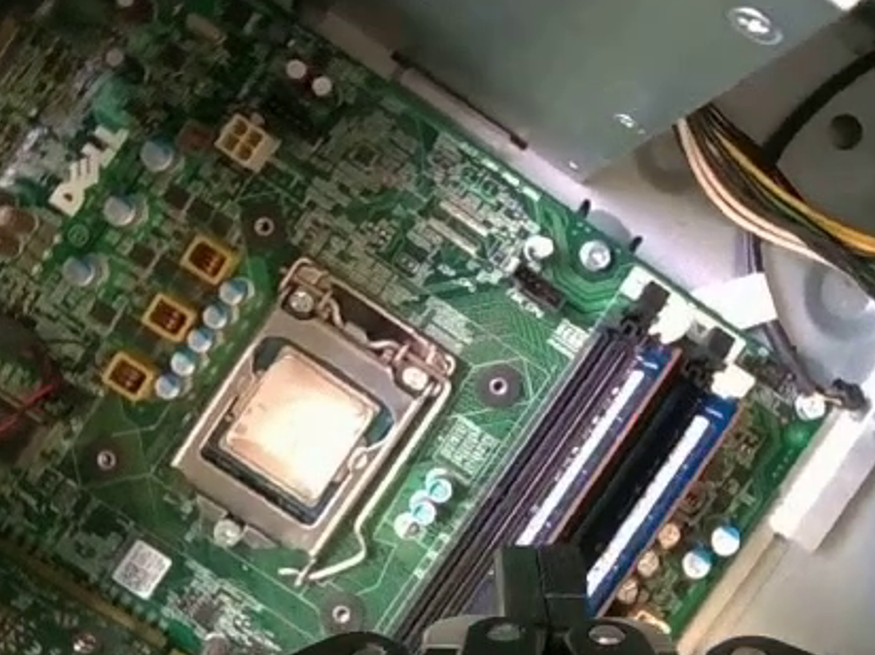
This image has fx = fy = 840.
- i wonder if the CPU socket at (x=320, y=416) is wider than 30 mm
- Yes.
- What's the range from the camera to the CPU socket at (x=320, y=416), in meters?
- 0.218 m.
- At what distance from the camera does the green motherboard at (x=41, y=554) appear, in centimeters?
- 22.3 cm.
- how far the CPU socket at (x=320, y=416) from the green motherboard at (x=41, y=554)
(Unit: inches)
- 3.4 in.
